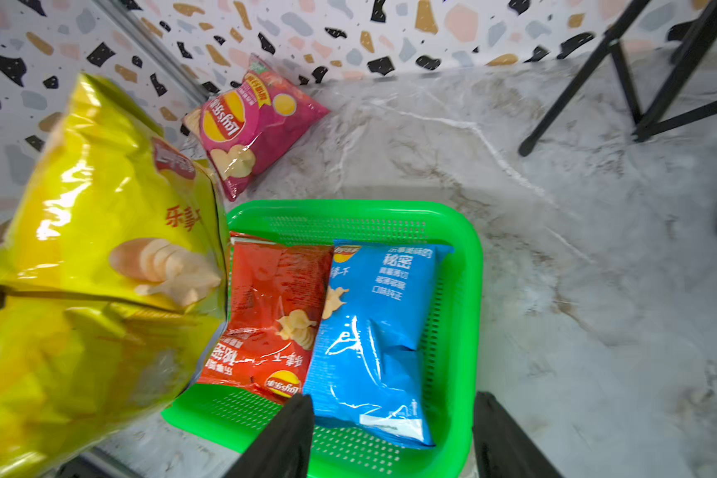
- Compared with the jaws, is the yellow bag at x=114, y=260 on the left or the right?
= left
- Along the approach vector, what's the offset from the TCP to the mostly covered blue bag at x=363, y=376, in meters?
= 0.138
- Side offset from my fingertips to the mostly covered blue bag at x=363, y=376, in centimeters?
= left: 3.1
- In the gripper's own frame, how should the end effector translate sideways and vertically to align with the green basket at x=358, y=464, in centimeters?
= left: 3.2, then down: 19.0
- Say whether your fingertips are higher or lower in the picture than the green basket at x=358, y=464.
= Higher
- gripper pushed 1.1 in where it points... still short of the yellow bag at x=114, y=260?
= Yes
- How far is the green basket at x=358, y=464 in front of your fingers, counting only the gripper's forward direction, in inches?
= 3.2
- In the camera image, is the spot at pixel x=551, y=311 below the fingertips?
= No
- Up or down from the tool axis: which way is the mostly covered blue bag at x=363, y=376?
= down
